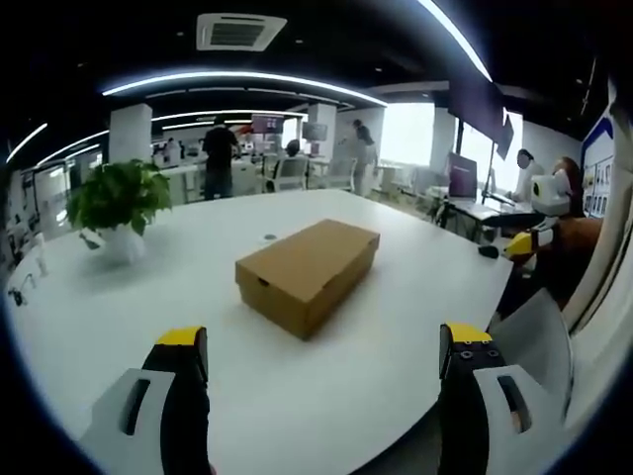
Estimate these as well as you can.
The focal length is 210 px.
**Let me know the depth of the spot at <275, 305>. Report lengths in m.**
~0.307m

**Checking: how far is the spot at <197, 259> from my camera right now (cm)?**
~48.7cm

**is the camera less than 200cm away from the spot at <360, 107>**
Nope

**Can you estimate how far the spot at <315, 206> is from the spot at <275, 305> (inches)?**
~28.8in

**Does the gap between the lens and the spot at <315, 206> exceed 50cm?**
Yep

